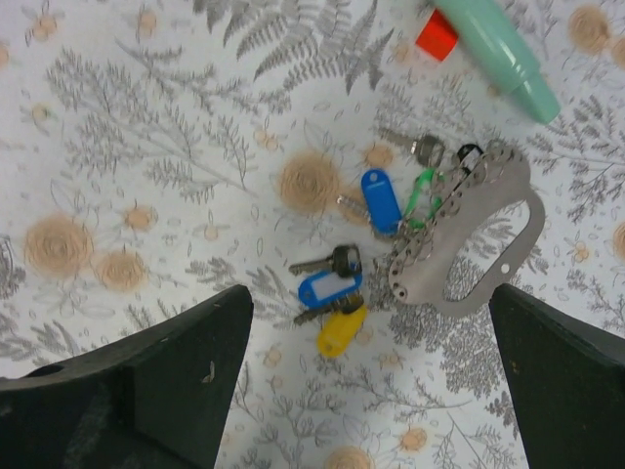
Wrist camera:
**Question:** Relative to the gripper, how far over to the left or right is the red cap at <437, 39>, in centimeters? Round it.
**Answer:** 5 centimeters right.

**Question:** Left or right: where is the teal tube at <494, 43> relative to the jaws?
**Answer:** Should be right.

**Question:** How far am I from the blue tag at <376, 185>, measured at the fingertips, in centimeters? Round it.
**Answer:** 18 centimeters from the fingertips.

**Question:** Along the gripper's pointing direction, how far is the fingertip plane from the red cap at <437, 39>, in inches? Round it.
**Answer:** Roughly 9 inches ahead of the tips.

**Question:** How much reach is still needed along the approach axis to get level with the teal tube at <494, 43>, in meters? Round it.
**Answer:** Close to 0.22 meters.

